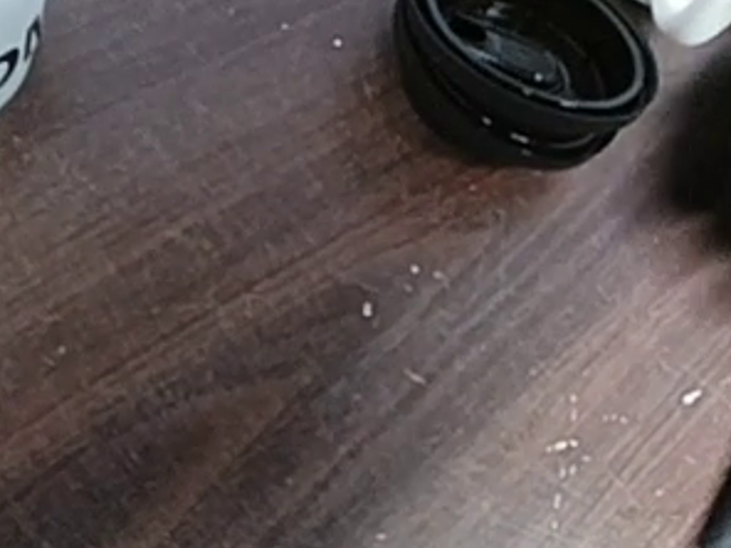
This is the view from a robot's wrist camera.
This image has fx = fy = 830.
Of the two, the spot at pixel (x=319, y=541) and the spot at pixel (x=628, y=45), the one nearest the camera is the spot at pixel (x=319, y=541).
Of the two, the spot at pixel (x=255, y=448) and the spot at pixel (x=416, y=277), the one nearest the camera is the spot at pixel (x=255, y=448).
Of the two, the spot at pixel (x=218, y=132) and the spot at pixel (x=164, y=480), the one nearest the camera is the spot at pixel (x=164, y=480).
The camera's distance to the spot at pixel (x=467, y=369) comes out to 25.4cm.
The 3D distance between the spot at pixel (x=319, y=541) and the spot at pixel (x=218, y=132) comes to 12.8cm.
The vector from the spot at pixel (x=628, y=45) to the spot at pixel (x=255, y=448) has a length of 18.7cm.
